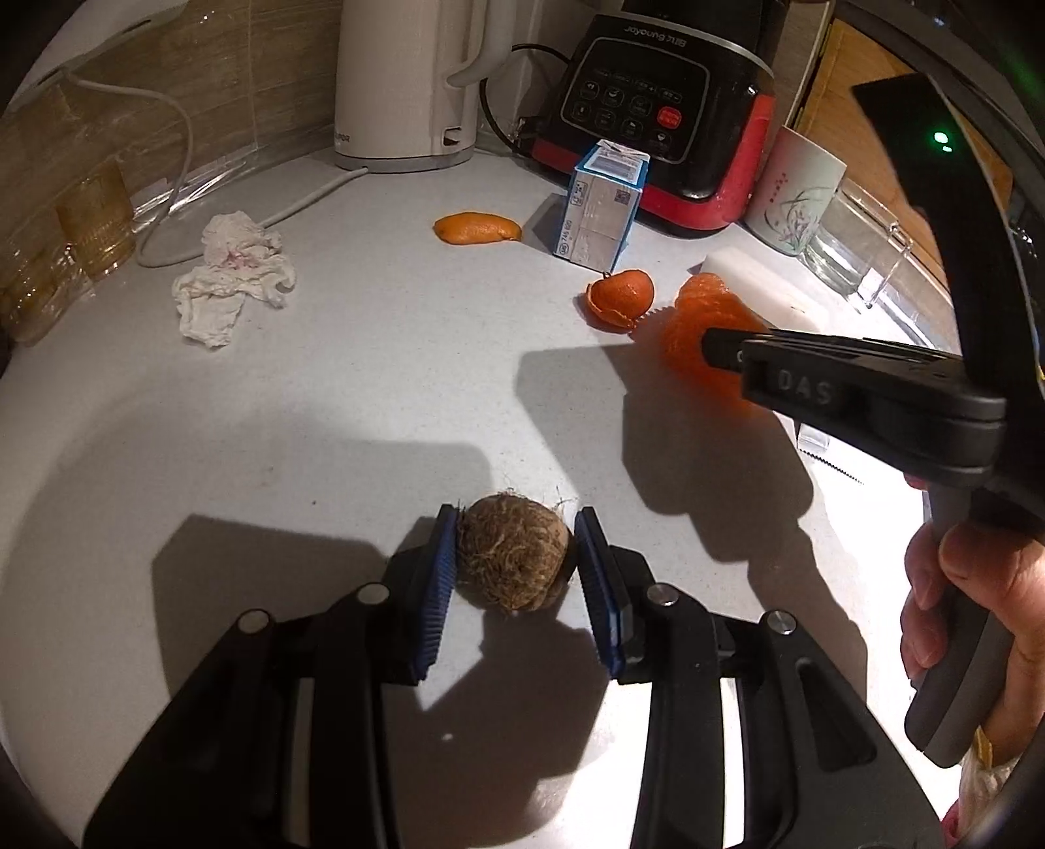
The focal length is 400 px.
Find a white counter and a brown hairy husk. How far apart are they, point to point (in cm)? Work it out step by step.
White counter: pixel (366, 379), depth: about 16.4 cm
Brown hairy husk: pixel (513, 561), depth: about 10.2 cm
Difference in the image plane: about 8.4 cm
Depth difference = 16.4 - 10.2 = 6.2 cm
Straight-line distance = sqrt(difference in the image plane^2 + depth difference^2) = sqrt(8.4^2 + 6.2^2) = 10.4 cm
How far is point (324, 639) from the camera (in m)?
0.060
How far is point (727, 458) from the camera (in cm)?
16.8
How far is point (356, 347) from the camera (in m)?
0.174
